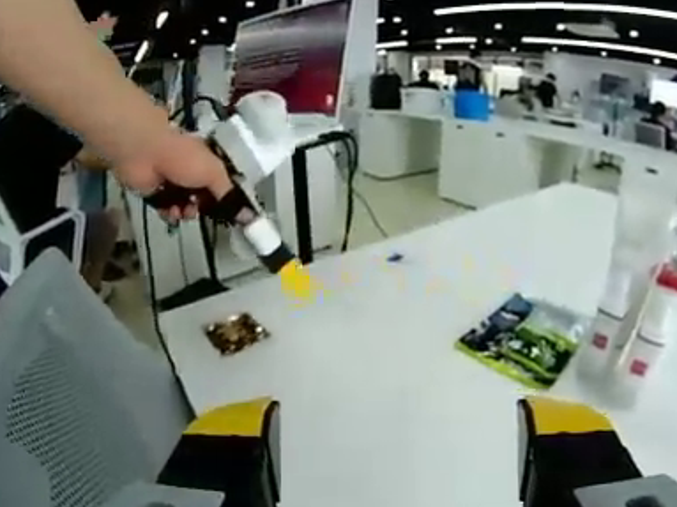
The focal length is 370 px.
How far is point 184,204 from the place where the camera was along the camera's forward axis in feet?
1.047

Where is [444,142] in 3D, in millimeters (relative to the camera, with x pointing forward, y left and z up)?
(2917, -864, 929)

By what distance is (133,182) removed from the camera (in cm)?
26.6

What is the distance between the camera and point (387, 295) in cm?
48.0

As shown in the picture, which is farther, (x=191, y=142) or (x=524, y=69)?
(x=524, y=69)

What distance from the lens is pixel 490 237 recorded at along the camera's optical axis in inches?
25.20

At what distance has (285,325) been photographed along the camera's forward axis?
0.425 metres

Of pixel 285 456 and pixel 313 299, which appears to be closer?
pixel 285 456

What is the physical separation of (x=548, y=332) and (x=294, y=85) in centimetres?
57.6

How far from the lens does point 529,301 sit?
44.5 centimetres

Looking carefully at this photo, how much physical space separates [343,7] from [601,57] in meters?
5.511

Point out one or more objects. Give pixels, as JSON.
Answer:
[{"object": "grey mesh chair", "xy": [41, 424]}]

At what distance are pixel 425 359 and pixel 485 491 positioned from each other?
0.535 feet

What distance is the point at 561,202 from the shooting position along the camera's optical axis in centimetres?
85.1

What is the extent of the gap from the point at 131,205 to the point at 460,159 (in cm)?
244.3

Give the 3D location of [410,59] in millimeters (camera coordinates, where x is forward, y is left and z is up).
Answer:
(4632, -932, 2708)

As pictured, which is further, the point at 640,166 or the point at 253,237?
the point at 640,166

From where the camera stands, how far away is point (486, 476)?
0.233 metres
